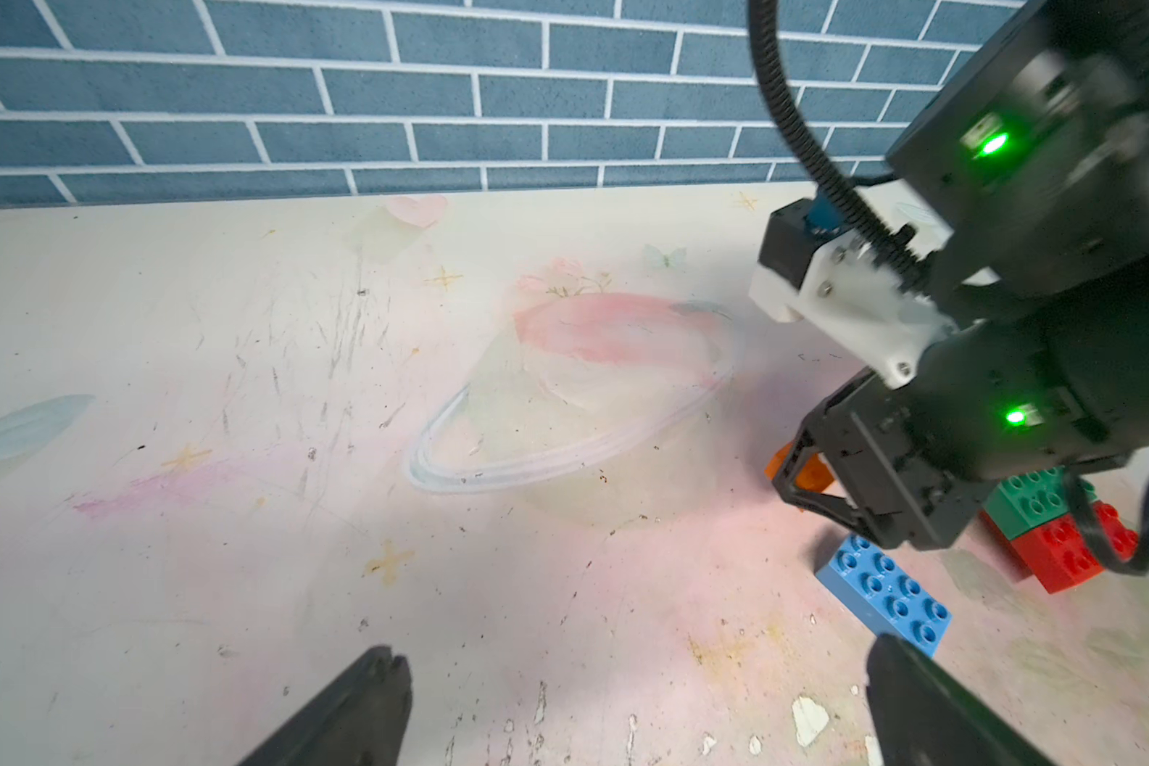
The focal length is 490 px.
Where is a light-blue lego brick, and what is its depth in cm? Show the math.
Pixel: (892, 603)
Endpoints: (865, 624), (908, 576)
Size in the image = √((908 − 865)² + (624 − 576)²) = 64 px
Real size ≈ 3.4 cm
Depth = focal length × real size ÷ size in the image = 490 × 3.4 ÷ 64 = 26.0 cm
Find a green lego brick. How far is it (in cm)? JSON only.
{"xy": [1026, 500], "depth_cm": 28.8}
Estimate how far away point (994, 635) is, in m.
0.282
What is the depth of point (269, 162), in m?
0.425
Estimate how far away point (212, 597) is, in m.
0.239
